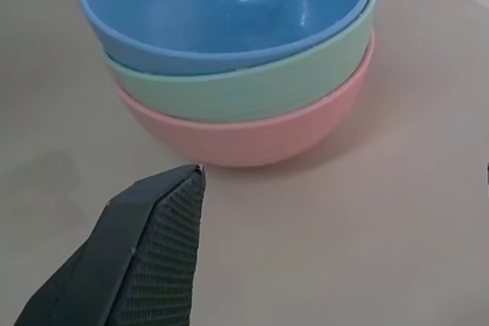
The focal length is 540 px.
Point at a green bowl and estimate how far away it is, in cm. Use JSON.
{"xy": [273, 88], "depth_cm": 21.2}
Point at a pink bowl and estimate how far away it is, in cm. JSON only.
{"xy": [268, 141], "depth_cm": 23.3}
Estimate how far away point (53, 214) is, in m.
0.26
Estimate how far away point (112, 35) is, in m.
0.21
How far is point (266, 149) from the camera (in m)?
0.24
